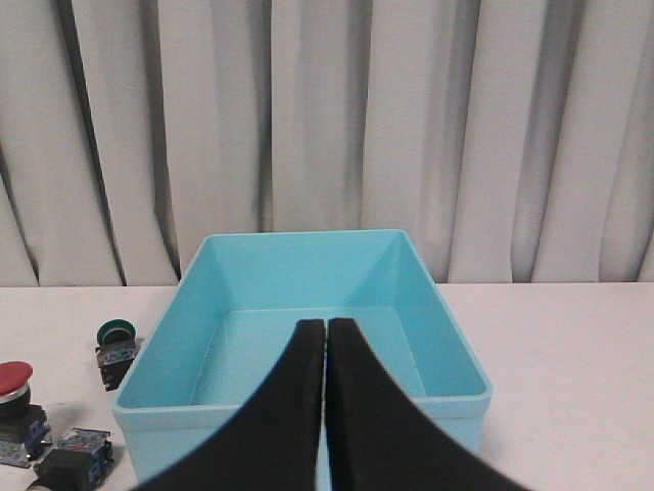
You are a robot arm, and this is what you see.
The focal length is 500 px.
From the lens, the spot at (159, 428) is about 31.3cm away.
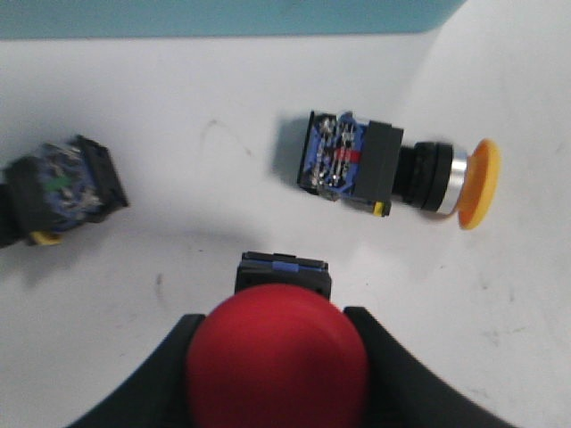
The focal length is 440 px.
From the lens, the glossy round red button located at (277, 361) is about 8.0cm away.
